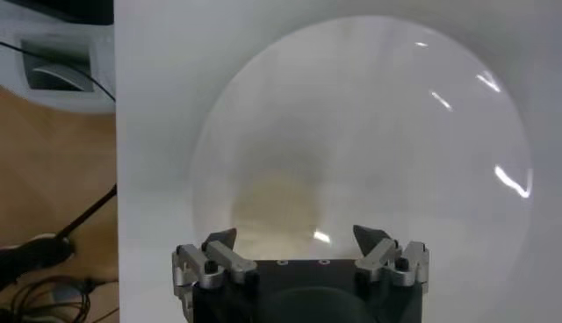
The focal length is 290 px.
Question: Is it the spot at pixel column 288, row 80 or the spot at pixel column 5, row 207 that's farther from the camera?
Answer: Between the spot at pixel column 288, row 80 and the spot at pixel column 5, row 207, the one lying at greater depth is the spot at pixel column 5, row 207.

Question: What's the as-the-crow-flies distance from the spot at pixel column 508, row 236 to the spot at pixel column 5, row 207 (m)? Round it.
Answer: From the spot at pixel column 508, row 236 to the spot at pixel column 5, row 207 it is 1.37m.

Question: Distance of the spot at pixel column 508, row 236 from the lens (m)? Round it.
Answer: The distance from the camera to the spot at pixel column 508, row 236 is 0.27m.

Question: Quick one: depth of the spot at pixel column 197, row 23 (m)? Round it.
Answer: The camera is separated from the spot at pixel column 197, row 23 by 0.26m.

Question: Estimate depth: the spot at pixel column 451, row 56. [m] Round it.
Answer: The distance from the camera to the spot at pixel column 451, row 56 is 0.25m.

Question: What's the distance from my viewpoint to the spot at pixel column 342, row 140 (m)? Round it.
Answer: The spot at pixel column 342, row 140 appears at a camera distance of 0.27m.

